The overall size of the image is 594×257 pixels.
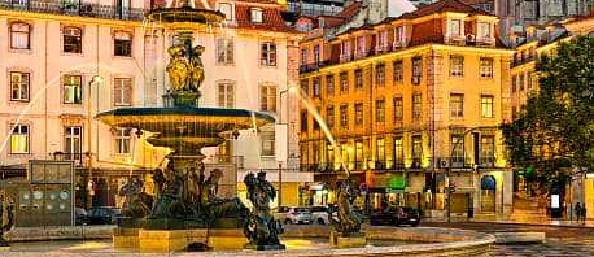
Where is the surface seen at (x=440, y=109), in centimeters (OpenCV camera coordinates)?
(820, -107, 6831)

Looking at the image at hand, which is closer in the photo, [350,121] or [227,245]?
[227,245]

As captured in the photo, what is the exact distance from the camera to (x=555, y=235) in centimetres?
4147

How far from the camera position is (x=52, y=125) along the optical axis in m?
55.1

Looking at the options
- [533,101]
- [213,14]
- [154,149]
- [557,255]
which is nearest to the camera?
[213,14]

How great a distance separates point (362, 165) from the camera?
74688mm

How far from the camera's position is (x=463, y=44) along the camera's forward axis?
2720 inches

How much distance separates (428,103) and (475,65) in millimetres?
3971

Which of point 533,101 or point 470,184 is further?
point 470,184

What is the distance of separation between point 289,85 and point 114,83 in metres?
9.54

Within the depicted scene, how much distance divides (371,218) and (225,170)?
32.1 ft

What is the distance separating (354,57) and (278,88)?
16014 millimetres

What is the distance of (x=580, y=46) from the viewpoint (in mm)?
35510

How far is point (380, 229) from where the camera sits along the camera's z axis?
27.5 m

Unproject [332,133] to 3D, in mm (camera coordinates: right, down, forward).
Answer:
(2356, 300, 79160)

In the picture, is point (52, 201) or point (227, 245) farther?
point (52, 201)

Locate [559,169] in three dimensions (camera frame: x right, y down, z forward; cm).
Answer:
(793, 124, 3581)

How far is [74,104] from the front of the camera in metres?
55.9

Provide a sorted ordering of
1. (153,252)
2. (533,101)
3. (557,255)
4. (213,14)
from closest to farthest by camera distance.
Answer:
(153,252) → (213,14) → (557,255) → (533,101)

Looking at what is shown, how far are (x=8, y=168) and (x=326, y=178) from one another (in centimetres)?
2783

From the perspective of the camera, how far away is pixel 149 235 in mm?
21581

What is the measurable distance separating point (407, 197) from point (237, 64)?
1634 cm

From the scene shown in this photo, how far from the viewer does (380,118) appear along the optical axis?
73460mm
